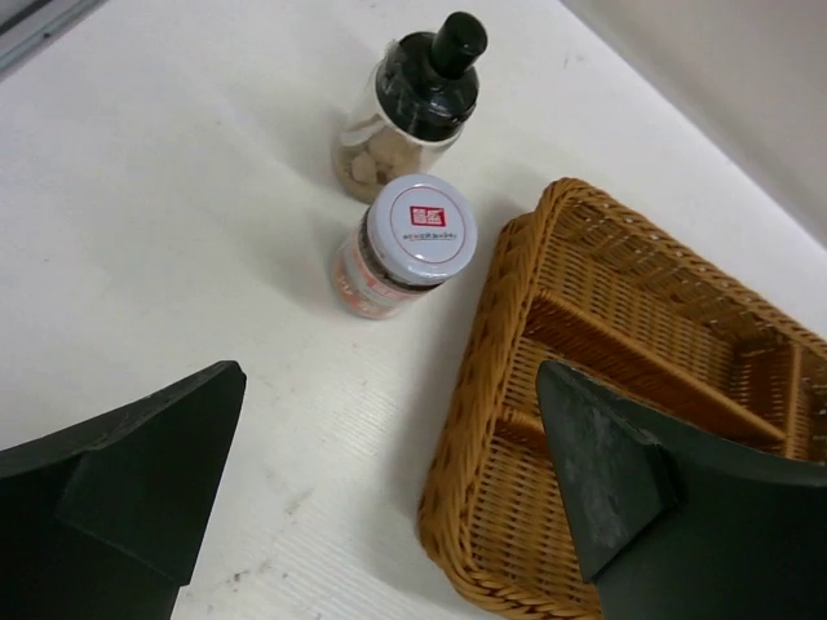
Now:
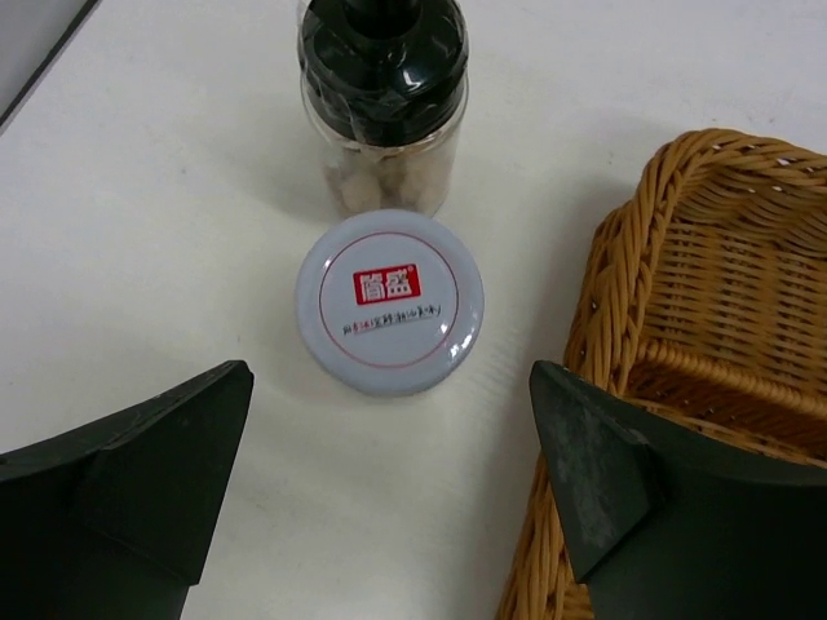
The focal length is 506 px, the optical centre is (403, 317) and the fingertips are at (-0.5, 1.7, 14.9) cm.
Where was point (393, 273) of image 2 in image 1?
[431, 211]
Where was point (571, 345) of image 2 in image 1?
[485, 297]
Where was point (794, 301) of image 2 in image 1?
[600, 292]
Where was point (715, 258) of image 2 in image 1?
[563, 260]
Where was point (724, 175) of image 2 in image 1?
[578, 206]
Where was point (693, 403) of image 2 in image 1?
[548, 338]
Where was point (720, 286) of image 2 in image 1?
[565, 276]
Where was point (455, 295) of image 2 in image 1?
[463, 231]
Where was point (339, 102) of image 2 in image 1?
[410, 106]
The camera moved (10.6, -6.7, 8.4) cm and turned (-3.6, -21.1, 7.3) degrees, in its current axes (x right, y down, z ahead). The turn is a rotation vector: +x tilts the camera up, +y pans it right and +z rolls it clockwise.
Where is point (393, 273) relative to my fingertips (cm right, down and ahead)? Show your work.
In image 1: (431, 211)
Lens distortion: small
Corrected for the turn = (431, 211) rotated by (3.6, 21.1, -7.3) degrees = (615, 150)
Disparity in x = 615 − 393 = 222 px
Pixels from centre = 615 − 403 = 212 px
Depth = (focal length × move right − pixels from centre × move ahead) ÷ disparity = (506 × 10.6 − 212 × 8.4) ÷ 222 = (5363.6 − 1780.8) ÷ 222 = 3582.8 ÷ 222 = 16.1 cm
Right of the camera = (x − centre x) × depth ÷ focal length = (393 − 403) × 16.1 ÷ 506 = -0.3 cm
Down from the camera = (y − centre y) × depth ÷ focal length = (273 − 317) × 16.1 ÷ 506 = -1.4 cm
Offset = (right, down, depth) − fingertips = (-0.3, -1.4, 16.1) − (-0.5, 1.7, 14.9) = (0.2, -3.1, 1.2) cm
Is that point where the fingertips would close? no
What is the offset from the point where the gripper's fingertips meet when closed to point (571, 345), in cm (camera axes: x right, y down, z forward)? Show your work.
In image 1: (485, 297)
Lens distortion: small
Corrected for the turn = (485, 297) rotated by (3.6, 21.1, -7.3) degrees = (693, 235)
Disparity in x = 693 − 571 = 122 px
Pixels from centre = 693 − 403 = 290 px
Depth = (focal length × move right − pixels from centre × move ahead) ÷ disparity = (506 × 10.6 − 290 × 8.4) ÷ 122 = (5363.6 − 2436) ÷ 122 = 2927.6 ÷ 122 = 24.0 cm
Right of the camera = (x − centre x) × depth ÷ focal length = (571 − 403) × 24.0 ÷ 506 = 8.0 cm
Down from the camera = (y − centre y) × depth ÷ focal length = (345 − 317) × 24.0 ÷ 506 = 1.3 cm
Offset = (right, down, depth) − fingertips = (8.0, 1.3, 24.0) − (-0.5, 1.7, 14.9) = (8.5, -0.4, 9.1) cm
Is that point where the fingertips would close? no
